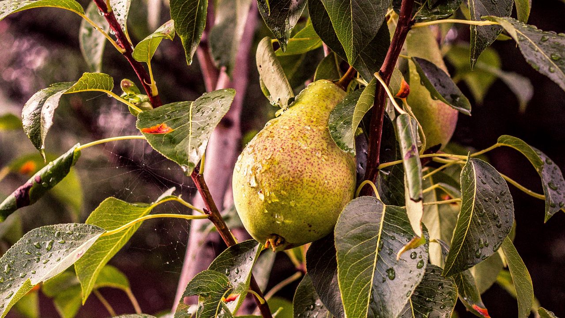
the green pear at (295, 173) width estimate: 66 mm.
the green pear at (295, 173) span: 98 mm.
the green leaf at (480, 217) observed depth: 343 mm.
